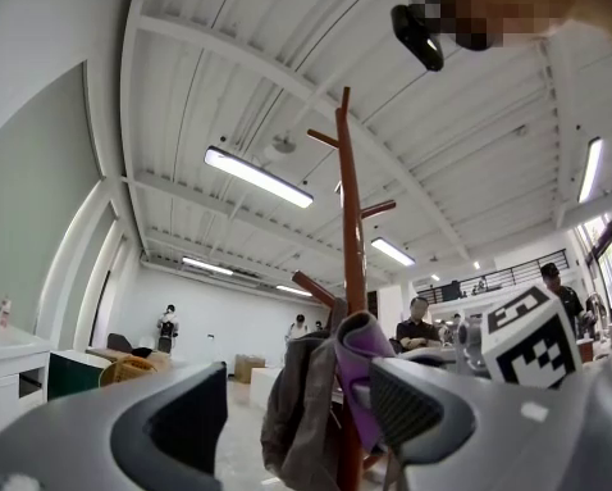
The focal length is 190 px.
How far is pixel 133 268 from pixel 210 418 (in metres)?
4.77

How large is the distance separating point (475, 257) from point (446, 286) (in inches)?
94.26

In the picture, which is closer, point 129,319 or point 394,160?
point 394,160

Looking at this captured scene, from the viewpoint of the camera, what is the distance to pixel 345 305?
235mm

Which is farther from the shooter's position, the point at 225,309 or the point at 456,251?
the point at 225,309

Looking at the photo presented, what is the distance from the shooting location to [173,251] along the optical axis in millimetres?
3722

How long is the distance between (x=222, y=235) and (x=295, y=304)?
289.9 centimetres

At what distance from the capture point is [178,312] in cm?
361.4

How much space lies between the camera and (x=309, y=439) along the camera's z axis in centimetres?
13.6

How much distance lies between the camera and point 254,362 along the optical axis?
3955 millimetres

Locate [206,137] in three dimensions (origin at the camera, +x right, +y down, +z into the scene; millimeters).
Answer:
(-992, -1124, 1729)

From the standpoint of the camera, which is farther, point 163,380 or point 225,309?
point 225,309

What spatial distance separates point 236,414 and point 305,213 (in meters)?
2.98

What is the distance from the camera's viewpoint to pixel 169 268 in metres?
3.73

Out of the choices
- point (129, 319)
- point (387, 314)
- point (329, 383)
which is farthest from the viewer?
point (387, 314)

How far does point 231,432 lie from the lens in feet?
4.59

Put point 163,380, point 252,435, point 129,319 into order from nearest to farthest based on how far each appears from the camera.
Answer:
point 163,380 < point 252,435 < point 129,319

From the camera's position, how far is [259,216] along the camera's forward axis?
2846 millimetres

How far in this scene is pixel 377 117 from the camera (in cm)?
151.7

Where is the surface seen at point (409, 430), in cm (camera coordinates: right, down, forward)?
(4.7, 8.0, 5.7)

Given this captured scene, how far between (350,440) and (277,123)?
6.681ft

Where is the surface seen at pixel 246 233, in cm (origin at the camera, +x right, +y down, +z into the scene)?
(-103.0, -21.2, 326.0)

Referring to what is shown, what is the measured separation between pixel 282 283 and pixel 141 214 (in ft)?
10.67
